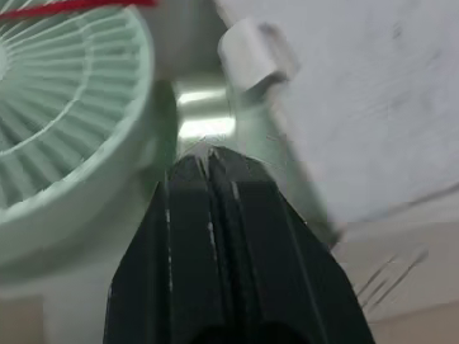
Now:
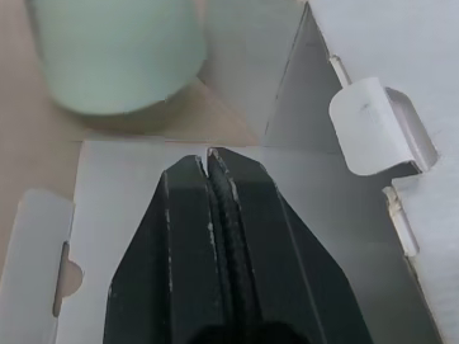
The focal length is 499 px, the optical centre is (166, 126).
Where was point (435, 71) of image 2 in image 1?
[295, 6]
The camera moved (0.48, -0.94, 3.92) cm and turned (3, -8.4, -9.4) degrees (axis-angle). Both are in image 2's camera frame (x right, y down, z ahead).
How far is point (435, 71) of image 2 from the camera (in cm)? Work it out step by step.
Same point in image 1: (295, 6)
Lens distortion: small
Corrected for the turn = (295, 6) rotated by (-3, 8.4, 9.4) degrees = (392, 57)
Disparity in x = 392 - 435 = -43 px
Pixels from centre = 392 - 166 = 226 px
Depth = (focal length * move right - pixels from centre * move ahead) / disparity = (499 * 0.48 - 226 * 3.92) / (-43) = (239.52 - 885.92) / (-43) = -646.4 / (-43) = 15.0 cm
